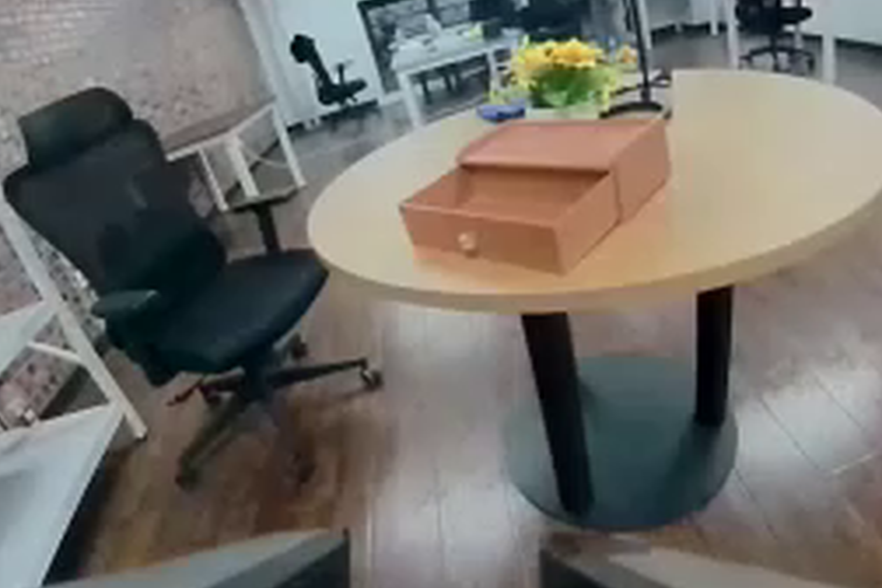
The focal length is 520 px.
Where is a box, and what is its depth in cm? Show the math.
Location: (537, 190)
Endpoints: (403, 204), (662, 191)
Apparent span = sqrt((662 - 403)^2 + (204 - 191)^2) = 259 px
Real span ≈ 30.9 cm
Distance from the camera = focal length * real span / apparent span = 520 * 30.9 / 259 = 62.0 cm
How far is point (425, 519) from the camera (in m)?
1.126
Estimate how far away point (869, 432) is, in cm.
95.4
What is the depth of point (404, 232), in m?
0.680
